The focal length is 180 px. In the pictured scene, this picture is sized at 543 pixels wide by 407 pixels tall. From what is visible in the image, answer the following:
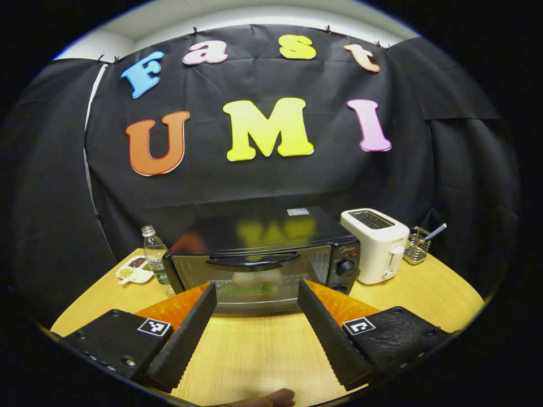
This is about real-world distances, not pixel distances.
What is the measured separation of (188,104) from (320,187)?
704 mm

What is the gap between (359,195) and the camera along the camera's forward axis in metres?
0.734

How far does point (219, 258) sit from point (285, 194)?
0.499m

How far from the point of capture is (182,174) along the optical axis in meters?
0.678

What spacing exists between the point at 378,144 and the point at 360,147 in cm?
11.1

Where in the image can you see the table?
(250,356)

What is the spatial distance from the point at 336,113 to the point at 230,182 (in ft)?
1.931

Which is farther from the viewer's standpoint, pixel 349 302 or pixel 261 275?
pixel 261 275

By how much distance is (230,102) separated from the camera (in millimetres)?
646

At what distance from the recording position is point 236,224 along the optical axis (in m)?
0.400

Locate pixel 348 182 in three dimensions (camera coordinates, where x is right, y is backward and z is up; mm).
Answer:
(328, -719, 103)

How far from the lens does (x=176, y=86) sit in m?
0.585

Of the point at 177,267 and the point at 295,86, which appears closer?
the point at 177,267

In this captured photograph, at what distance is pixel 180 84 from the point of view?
0.586 metres

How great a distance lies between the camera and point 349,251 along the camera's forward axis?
27.1 centimetres

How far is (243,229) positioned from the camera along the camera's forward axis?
363 millimetres

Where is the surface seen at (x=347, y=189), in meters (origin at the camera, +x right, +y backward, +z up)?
(0.324, -0.726, 0.071)

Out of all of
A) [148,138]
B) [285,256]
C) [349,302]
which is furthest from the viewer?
[148,138]
